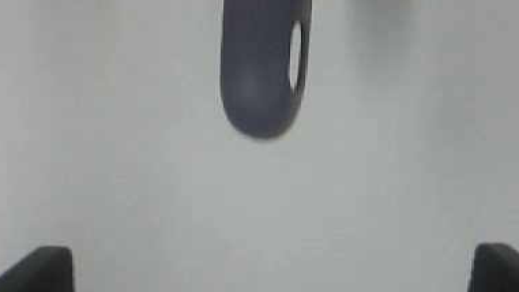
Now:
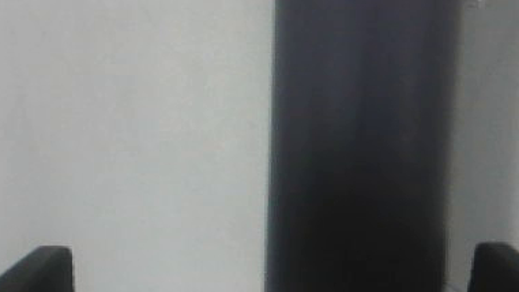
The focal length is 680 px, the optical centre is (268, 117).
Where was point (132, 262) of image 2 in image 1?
out of view
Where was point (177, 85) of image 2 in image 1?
out of view
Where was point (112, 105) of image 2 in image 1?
out of view
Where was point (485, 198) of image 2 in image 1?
out of view
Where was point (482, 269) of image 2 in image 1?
on the gripper
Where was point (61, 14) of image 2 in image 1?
out of view
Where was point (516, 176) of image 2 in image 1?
out of view
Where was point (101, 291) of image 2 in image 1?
out of view
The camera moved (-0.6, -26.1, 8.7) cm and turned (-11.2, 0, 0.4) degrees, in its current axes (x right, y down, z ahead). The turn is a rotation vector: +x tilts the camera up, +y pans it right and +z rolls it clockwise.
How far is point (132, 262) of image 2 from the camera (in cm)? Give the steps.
Match in image 1: out of view, so can't triangulate
Estimated depth: about 23.4 cm
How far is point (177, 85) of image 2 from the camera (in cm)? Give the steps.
Match in image 1: out of view, so can't triangulate
Estimated depth: about 21.6 cm
